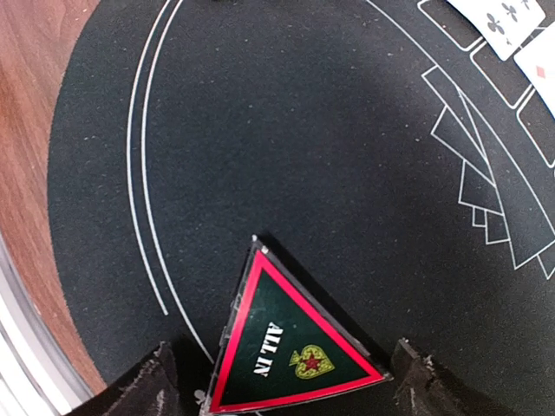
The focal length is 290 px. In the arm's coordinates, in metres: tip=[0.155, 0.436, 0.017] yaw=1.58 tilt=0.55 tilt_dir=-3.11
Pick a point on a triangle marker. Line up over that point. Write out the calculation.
Triangle marker: pixel (288, 354)
Where the gripper would land: (286, 362)
Error right in the image: about 0.001 m
Error up in the image: about 0.006 m
Image right, in the arm's axes = (cos(yaw), sin(yaw)) = (cos(1.58), sin(1.58)) = (-0.009, 1.000)
Image up, in the arm's axes = (-sin(yaw), cos(yaw)) = (-1.000, -0.009)
Move = error right * image right + error up * image up = 0.001 * (-0.009, 1.000) + 0.006 * (-1.000, -0.009) = (-0.006, 0.001) m
Target = tip + move = (0.155, 0.436) + (-0.006, 0.001) = (0.149, 0.437) m
Length of the move = sqrt((-0.006)^2 + 0.001^2) = 0.006 m
Already lined up (within 0.02 m)? 0.006 < 0.02, so yes
